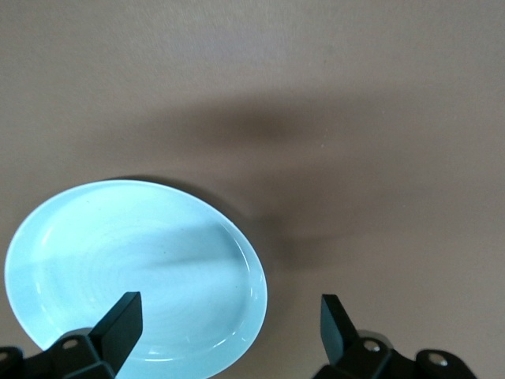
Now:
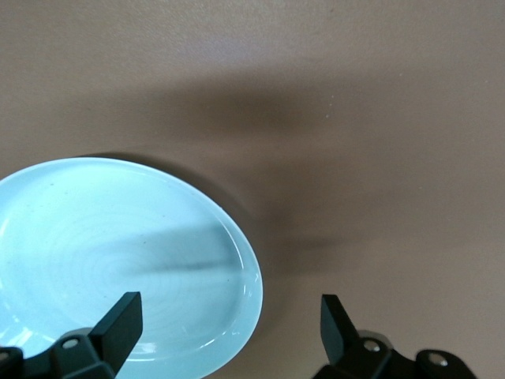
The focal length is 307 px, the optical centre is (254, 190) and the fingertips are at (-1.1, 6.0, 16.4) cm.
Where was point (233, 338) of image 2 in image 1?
[241, 340]
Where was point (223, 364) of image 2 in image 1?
[231, 363]
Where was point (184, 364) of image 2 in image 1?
[196, 364]
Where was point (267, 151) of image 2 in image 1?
[269, 166]
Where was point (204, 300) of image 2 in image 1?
[214, 304]
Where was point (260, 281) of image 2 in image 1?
[265, 284]
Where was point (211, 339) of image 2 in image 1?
[221, 340]
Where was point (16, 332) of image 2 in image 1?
[50, 334]
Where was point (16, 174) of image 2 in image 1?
[58, 195]
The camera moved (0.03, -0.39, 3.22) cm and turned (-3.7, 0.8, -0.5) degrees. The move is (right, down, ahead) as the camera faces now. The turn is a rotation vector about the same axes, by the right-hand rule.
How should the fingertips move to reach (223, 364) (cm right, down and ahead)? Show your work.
Same point in image 1: (231, 363)
Lens distortion: small
Corrected for the turn = (231, 363) rotated by (3.7, -0.8, 0.5) degrees = (226, 338)
Shift in y = 338 - 364 = -26 px
Pixels from centre = 338 - 190 = 148 px
Depth = (focal length · move down - pixels from centre · move ahead) / shift = (307 · (-0.39) - 148 · 3.22) / (-26) = (-119.73 - 476.56) / (-26) = -596.29 / (-26) = 22.9 cm
Right of the camera ≈ -2.3 cm
Down from the camera ≈ 13.1 cm
Offset = (right, down, depth) - fingertips = (-2.3, 13.1, 22.9) - (-1.1, 6.0, 16.4) = (-1.2, 7.1, 6.5) cm
Would closing now pinch that exact spot? no
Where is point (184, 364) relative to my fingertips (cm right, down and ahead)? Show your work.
Same point in image 1: (196, 364)
Lens distortion: small
Corrected for the turn = (196, 364) rotated by (3.7, -0.8, 0.5) degrees = (192, 339)
Shift in y = 339 - 364 = -25 px
Pixels from centre = 339 - 190 = 149 px
Depth = (focal length · move down - pixels from centre · move ahead) / shift = (307 · (-0.39) - 149 · 3.22) / (-25) = (-119.73 - 479.78) / (-25) = -599.51 / (-25) = 24.0 cm
Right of the camera ≈ -5.6 cm
Down from the camera ≈ 13.8 cm
Offset = (right, down, depth) - fingertips = (-5.6, 13.8, 24.0) - (-1.1, 6.0, 16.4) = (-4.5, 7.8, 7.6) cm
Would closing now pinch that exact spot? no
